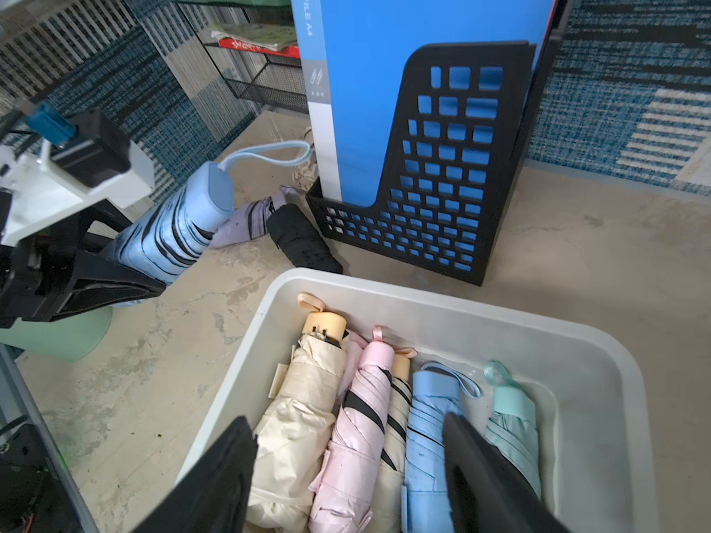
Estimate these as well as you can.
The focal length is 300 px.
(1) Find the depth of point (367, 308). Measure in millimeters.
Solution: Approximately 300 mm.
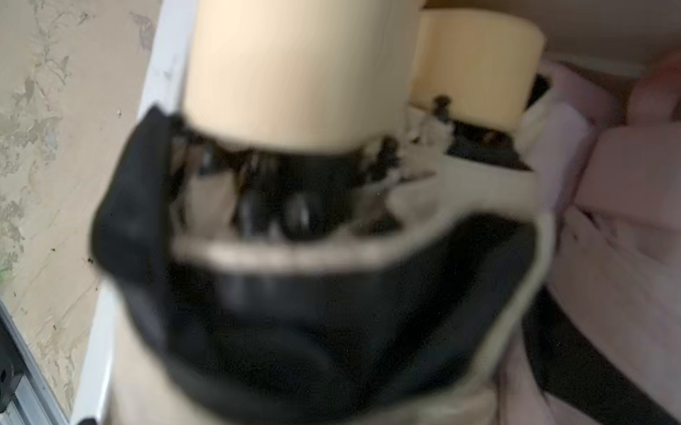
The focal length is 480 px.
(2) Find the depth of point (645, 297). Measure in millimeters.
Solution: Approximately 122 mm.
